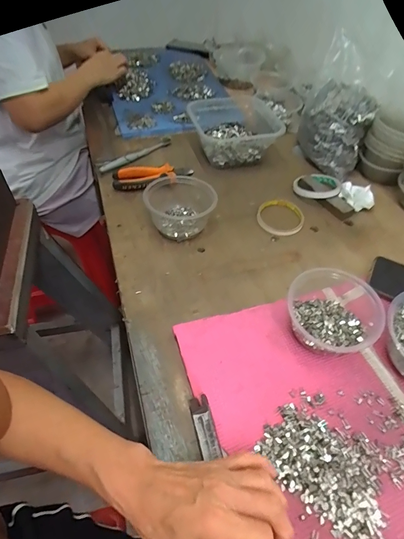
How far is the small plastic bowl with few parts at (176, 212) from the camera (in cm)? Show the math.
Edge pixels: (142, 199), (218, 199)
Physical size ≈ 12.5 cm
Size in the image = 218 - 142 = 76 px
Focal length ≈ 340 px
Distance from the camera = focal length * physical size / size in the image = 340 * 12.5 / 76 = 55.9 cm
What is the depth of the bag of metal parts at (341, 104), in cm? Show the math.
Edge pixels: (355, 47), (311, 162)
Physical size ≈ 24.2 cm
Size in the image = sqrt((355 - 311)^2 + (162 - 47)^2) = 123 px
Distance from the camera = focal length * physical size / size in the image = 340 * 24.2 / 123 = 66.9 cm
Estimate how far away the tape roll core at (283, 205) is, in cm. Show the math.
Edge pixels: (256, 218), (304, 218)
Physical size ≈ 8.5 cm
Size in the image = 304 - 256 = 48 px
Distance from the camera = focal length * physical size / size in the image = 340 * 8.5 / 48 = 60.2 cm
